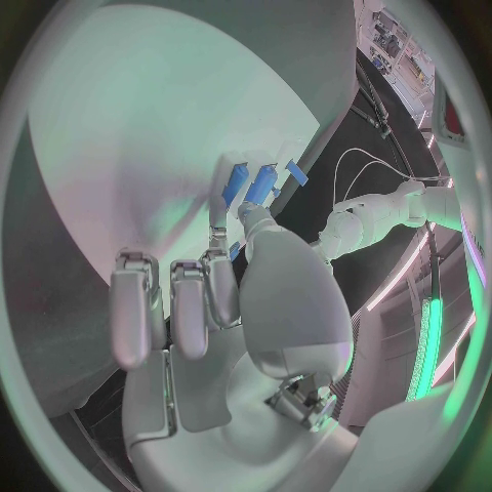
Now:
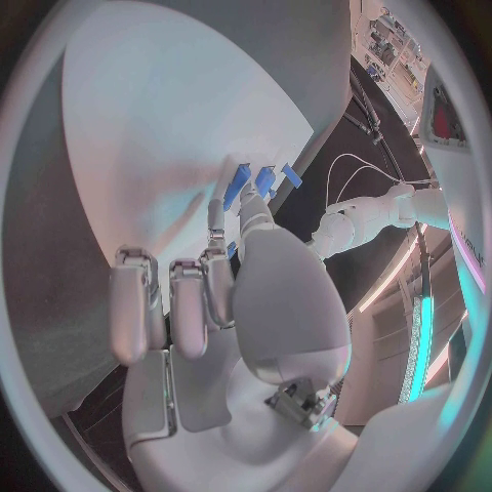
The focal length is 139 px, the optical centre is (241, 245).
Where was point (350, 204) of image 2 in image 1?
[358, 202]
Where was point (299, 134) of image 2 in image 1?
[304, 129]
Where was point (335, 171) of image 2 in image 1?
[343, 167]
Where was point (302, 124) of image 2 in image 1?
[308, 118]
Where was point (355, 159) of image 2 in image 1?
[363, 154]
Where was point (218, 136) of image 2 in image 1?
[206, 134]
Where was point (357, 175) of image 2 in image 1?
[365, 171]
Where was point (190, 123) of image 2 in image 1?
[168, 122]
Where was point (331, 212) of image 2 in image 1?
[339, 211]
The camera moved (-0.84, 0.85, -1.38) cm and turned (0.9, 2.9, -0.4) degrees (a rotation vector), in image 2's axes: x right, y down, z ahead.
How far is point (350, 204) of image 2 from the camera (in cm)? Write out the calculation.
Match in image 1: (358, 202)
Lens distortion: too large to triangulate
Depth by eye: about 30.9 cm
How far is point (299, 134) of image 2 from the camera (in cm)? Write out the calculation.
Match in image 1: (304, 129)
Lens distortion: too large to triangulate
Depth by eye: about 20.0 cm
